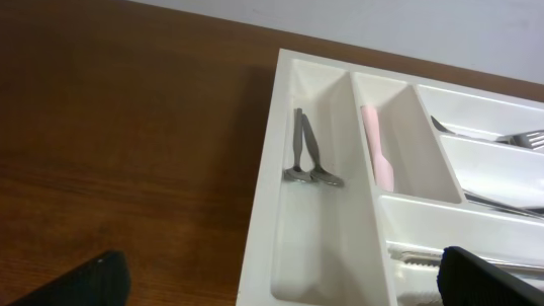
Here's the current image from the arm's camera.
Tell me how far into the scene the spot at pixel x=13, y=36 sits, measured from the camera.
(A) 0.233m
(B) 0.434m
(B)
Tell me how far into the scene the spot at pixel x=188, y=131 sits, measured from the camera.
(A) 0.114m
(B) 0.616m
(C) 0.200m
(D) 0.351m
(D)
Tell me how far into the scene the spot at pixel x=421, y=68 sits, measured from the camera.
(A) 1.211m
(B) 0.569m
(B)
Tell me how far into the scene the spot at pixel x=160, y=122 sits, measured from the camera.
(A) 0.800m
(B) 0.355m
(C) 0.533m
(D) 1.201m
(B)
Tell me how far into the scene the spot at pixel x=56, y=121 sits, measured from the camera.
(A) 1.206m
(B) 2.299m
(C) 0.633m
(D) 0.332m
(D)
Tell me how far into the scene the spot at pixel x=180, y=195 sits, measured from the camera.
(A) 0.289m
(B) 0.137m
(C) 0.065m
(A)
